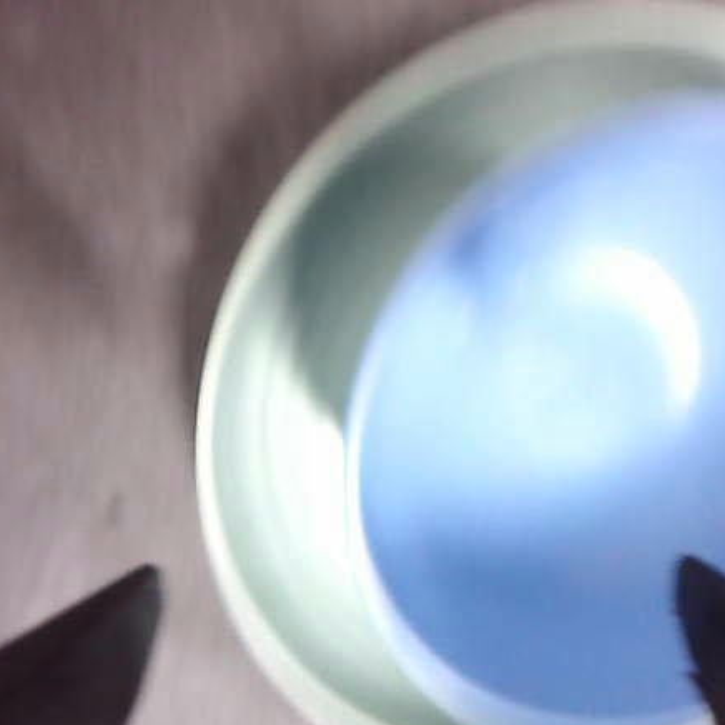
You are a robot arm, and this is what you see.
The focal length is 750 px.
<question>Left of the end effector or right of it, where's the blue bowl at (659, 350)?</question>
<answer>right</answer>
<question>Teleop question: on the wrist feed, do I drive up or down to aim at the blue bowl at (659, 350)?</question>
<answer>up</answer>
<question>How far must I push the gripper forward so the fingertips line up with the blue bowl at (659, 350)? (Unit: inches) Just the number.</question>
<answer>3.8</answer>
